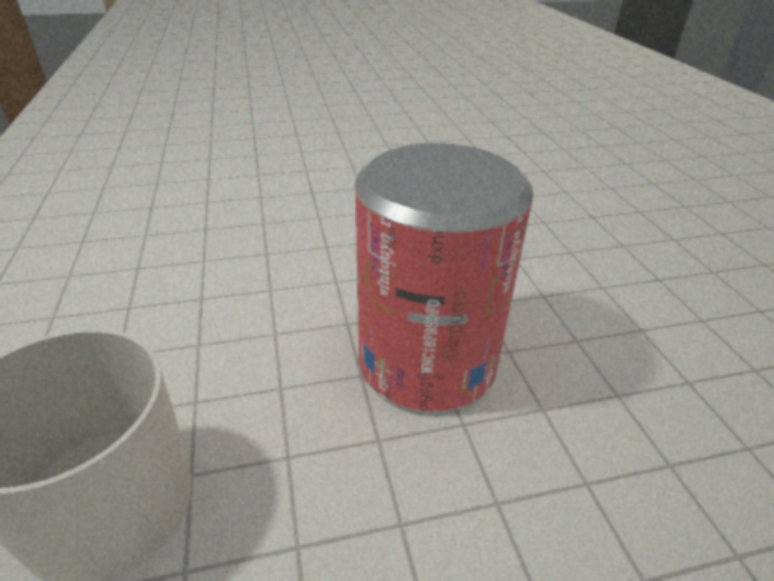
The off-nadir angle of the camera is 52 deg.
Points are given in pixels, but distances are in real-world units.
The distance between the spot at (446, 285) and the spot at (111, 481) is 13 centimetres.
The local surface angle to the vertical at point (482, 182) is 90 deg.
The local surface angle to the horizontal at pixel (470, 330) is 90 deg.
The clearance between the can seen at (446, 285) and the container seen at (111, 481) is 9 centimetres.
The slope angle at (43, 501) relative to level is 90 deg.
